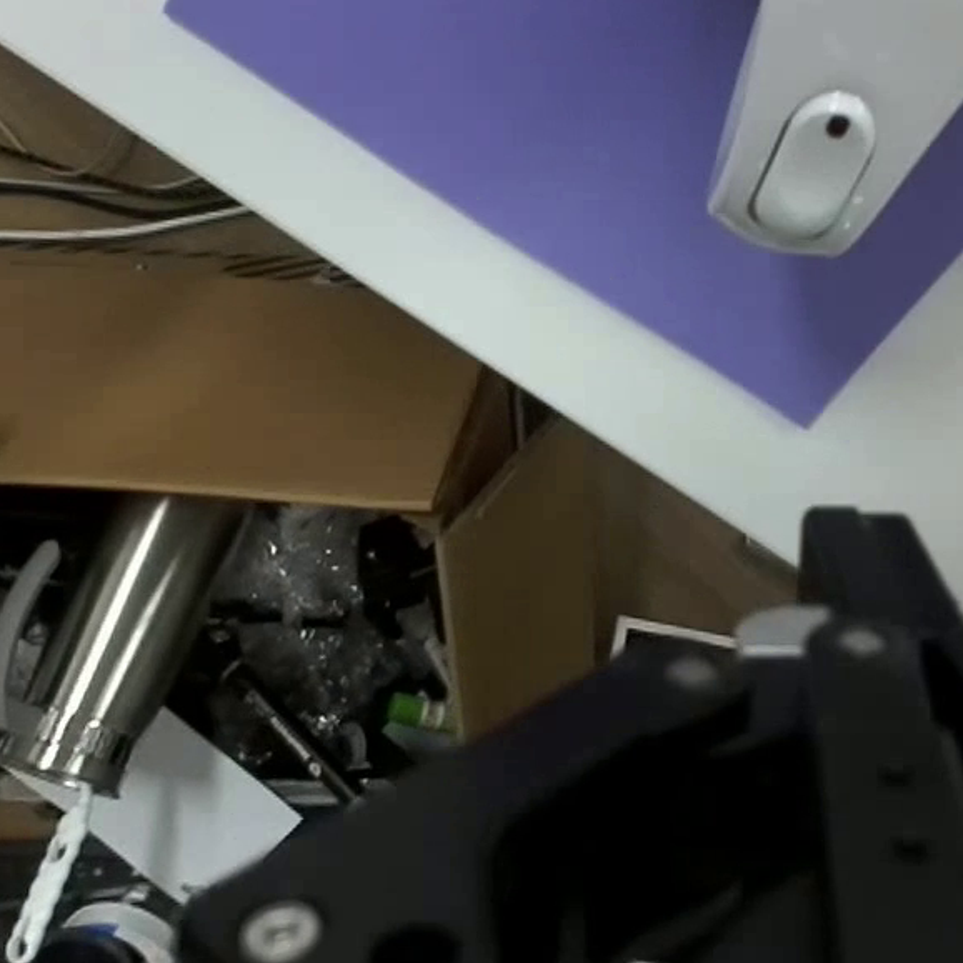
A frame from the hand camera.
The real-world width of the oval white switch is close to 1.6 cm.
The range from the camera to the oval white switch is 22.0 cm.
